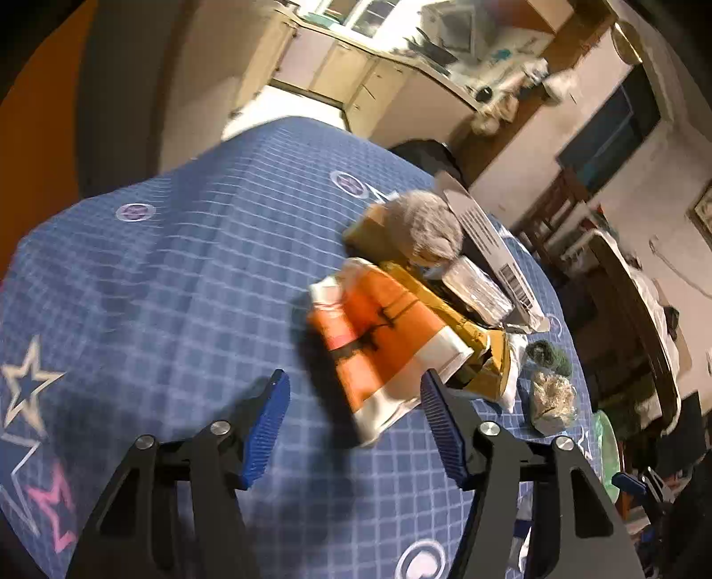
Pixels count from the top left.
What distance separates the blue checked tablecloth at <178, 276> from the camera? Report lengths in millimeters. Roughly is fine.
155 mm
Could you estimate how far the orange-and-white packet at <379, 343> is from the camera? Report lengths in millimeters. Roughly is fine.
155 mm
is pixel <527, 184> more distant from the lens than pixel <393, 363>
yep
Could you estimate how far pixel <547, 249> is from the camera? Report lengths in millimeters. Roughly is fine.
1574 mm
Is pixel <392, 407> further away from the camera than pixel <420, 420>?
nope
